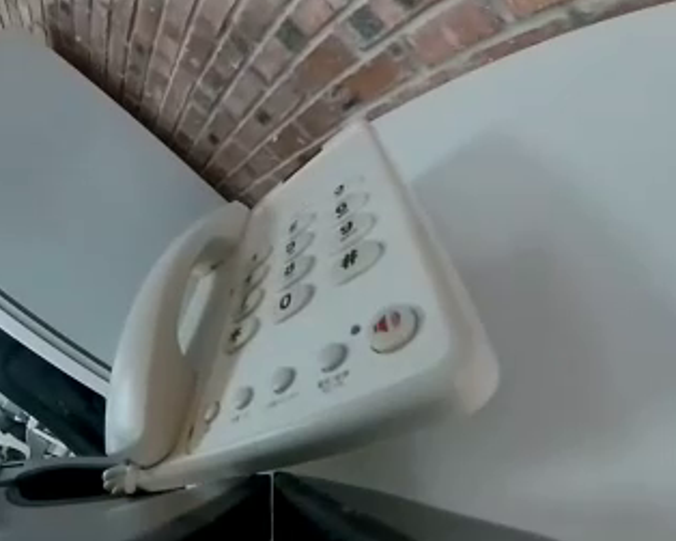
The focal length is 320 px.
Question: Distance between the spot at pixel 517,488 and the spot at pixel 61,225 please
Report lengths in centimeters.
Answer: The straight-line distance between the spot at pixel 517,488 and the spot at pixel 61,225 is 77.9 cm.

Question: What's the camera depth reading for the spot at pixel 82,274 (centimeters)?
Answer: The distance between the camera and the spot at pixel 82,274 comes out to 54.8 cm.

Question: Which has more distance from the camera: the spot at pixel 61,225 or the spot at pixel 435,199?
Answer: Between the spot at pixel 435,199 and the spot at pixel 61,225, the object deeper in the scene is the spot at pixel 61,225.

Question: Give the depth of the spot at pixel 517,488 relative to the camera. Report lengths in centimeters.
Answer: Relative to the camera, the spot at pixel 517,488 sits at a depth of 8.6 cm.

Question: Guess how far the spot at pixel 164,210 is from the lens. Report lengths in centimeters.
Answer: The spot at pixel 164,210 appears at a camera distance of 66.6 cm.

Question: Tell me the distance from the viewpoint to the spot at pixel 39,130. Report lengths in centimeters.
Answer: The range from the camera to the spot at pixel 39,130 is 50.0 cm.

